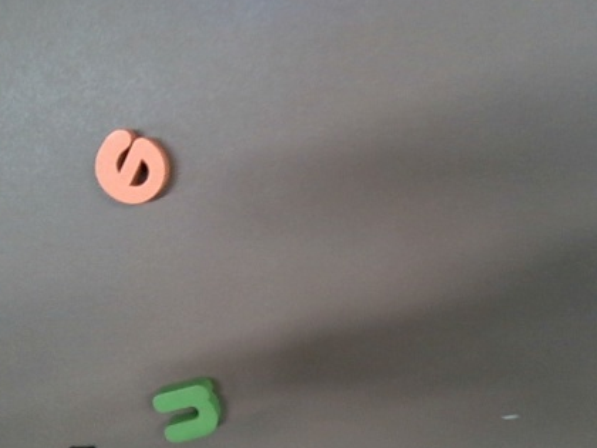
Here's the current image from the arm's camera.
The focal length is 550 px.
Does the gap between the lens and the spot at pixel <442, 445> exceed 10 cm? Reply YES or NO.

YES

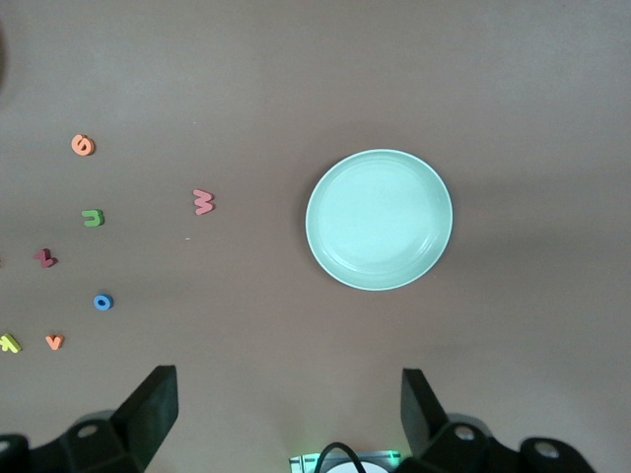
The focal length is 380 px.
Does the gap between the lens and the spot at pixel <113, 89> exceed 80 cm? Reply YES or NO.

NO

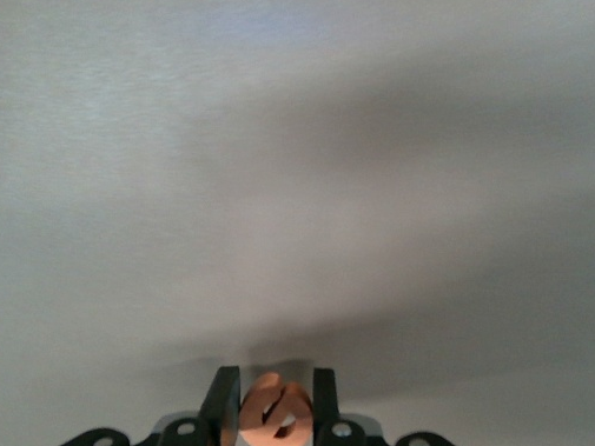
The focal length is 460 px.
Does the gap between the lens and the spot at pixel <546, 88> exceed 6 cm? Reply YES or NO.

YES

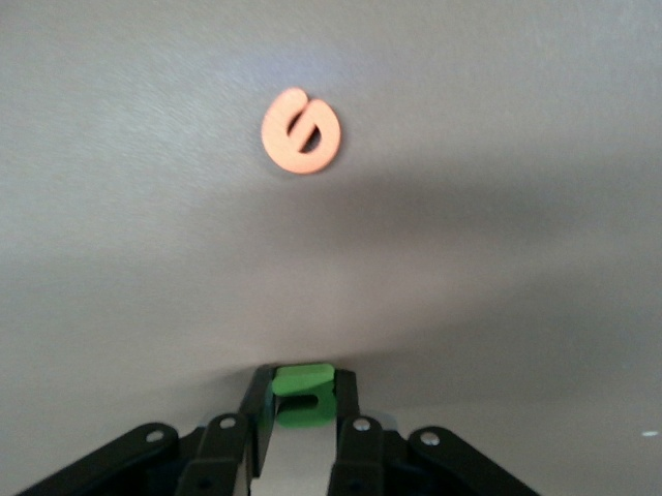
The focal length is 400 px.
Does the gap between the lens and the spot at pixel <61, 254> exceed 7 cm? Reply YES or NO.

YES

